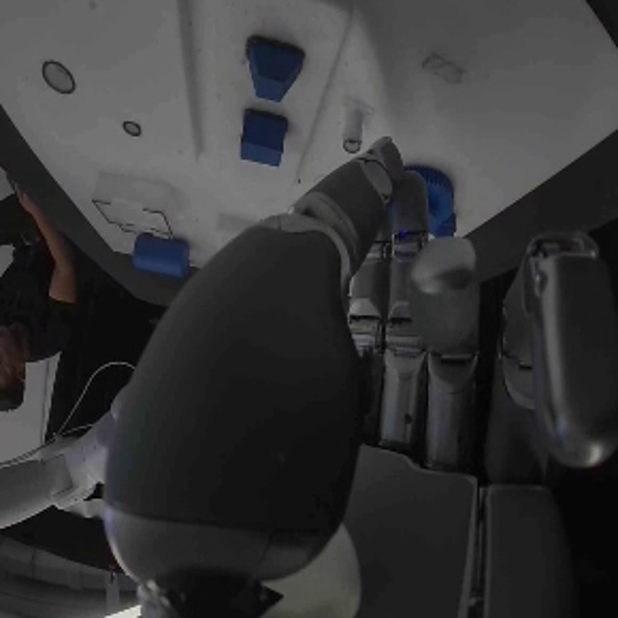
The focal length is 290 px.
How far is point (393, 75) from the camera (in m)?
0.123
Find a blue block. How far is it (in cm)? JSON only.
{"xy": [275, 69], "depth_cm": 10.2}
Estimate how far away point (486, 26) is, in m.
0.093
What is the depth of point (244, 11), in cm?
9.2
